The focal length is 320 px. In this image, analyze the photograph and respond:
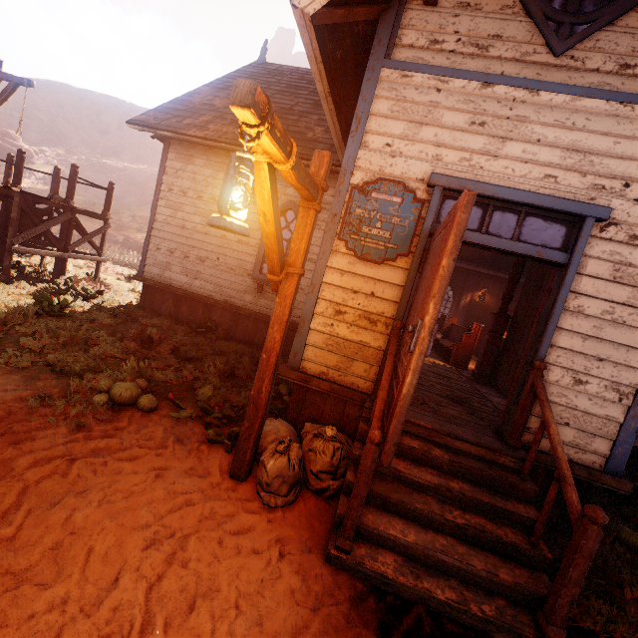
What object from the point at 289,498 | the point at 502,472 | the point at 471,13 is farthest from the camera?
the point at 471,13

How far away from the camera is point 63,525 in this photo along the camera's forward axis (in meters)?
2.34

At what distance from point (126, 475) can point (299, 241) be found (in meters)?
2.74

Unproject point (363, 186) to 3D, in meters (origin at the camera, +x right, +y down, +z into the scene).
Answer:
(0.56, -1.65, 4.00)

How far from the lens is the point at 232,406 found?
3.90 metres

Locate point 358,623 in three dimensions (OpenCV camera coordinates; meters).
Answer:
(0.28, 2.15, 2.25)

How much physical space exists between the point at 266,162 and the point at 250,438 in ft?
8.44

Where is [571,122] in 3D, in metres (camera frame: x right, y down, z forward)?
(2.80, -2.18, 3.54)

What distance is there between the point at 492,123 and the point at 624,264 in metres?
2.16

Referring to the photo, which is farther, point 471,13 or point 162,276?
point 162,276

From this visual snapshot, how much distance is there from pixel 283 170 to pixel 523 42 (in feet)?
11.8

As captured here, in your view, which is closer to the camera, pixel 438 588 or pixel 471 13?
pixel 438 588

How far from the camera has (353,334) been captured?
4164mm

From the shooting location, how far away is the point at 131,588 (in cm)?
204

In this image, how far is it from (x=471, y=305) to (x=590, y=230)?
1428 cm

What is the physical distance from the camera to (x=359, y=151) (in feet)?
13.1

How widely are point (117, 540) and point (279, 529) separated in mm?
1270

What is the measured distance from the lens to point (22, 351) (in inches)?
191

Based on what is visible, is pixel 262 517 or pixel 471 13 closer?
pixel 262 517

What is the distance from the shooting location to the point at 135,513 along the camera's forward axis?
8.57ft

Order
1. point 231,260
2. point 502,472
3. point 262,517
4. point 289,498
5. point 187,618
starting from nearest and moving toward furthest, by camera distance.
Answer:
point 187,618 → point 262,517 → point 289,498 → point 502,472 → point 231,260

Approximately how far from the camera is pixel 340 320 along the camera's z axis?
4.18 metres

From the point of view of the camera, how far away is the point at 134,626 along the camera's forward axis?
1854 mm
